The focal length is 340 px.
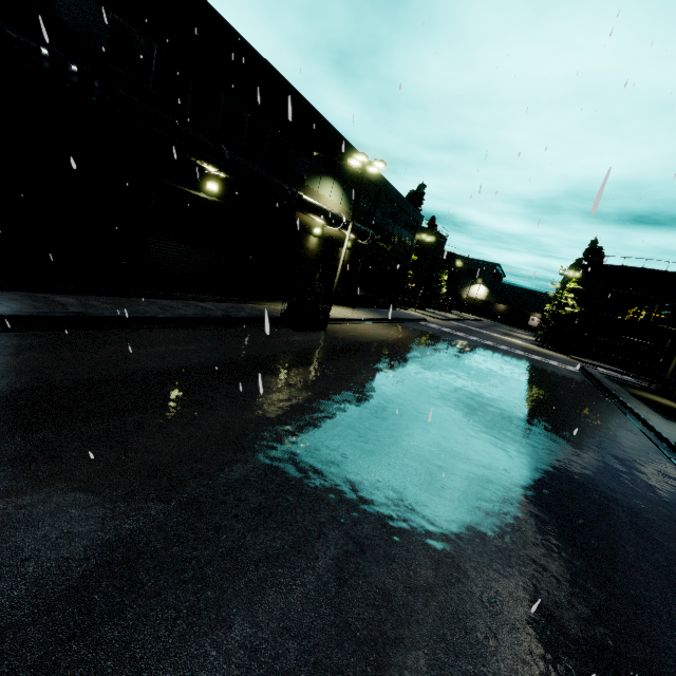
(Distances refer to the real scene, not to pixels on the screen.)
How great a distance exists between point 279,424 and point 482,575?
13.0 feet

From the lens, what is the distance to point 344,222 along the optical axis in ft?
73.9

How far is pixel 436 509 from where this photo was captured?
519cm

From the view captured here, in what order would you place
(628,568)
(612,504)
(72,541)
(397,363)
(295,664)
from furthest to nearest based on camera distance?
(397,363), (612,504), (628,568), (72,541), (295,664)

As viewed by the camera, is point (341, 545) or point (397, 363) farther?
point (397, 363)

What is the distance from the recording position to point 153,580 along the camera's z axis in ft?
10.1

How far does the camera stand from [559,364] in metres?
29.9

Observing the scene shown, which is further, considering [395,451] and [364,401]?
[364,401]

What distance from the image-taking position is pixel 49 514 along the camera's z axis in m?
3.45

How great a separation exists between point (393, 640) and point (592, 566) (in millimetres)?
3592

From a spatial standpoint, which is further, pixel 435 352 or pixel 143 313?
pixel 435 352

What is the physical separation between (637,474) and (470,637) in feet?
27.9

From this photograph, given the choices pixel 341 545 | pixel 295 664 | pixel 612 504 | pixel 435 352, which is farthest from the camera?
pixel 435 352

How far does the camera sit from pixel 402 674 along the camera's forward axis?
2.87 m

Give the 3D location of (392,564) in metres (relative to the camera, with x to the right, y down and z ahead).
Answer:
(0.64, 2.65, 3.96)

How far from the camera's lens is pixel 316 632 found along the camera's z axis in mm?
3016

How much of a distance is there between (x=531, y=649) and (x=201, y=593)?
3.30 m

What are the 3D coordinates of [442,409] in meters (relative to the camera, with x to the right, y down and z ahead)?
(3.04, 2.08, 9.88)

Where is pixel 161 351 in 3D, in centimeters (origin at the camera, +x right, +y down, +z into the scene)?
(-451, 34, 862)

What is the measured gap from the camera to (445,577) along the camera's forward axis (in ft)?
13.0

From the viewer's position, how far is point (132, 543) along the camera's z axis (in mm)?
3383

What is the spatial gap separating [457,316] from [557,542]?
70.2 meters

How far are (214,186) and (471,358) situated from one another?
16730 mm
